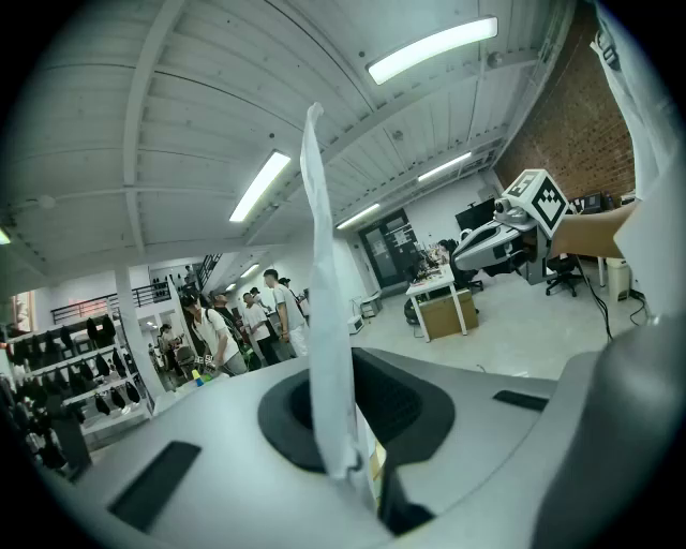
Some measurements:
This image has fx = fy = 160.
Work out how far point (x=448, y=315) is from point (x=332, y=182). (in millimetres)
My estimate is 2876mm.
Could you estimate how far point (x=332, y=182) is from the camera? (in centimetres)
I'd estimate 277.6cm.
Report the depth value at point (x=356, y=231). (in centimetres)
Depth: 565.3cm.
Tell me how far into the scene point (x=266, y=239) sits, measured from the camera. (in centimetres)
Roughly 381.0cm.
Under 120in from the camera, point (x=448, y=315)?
Yes.
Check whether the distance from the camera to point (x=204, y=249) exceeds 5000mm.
No.
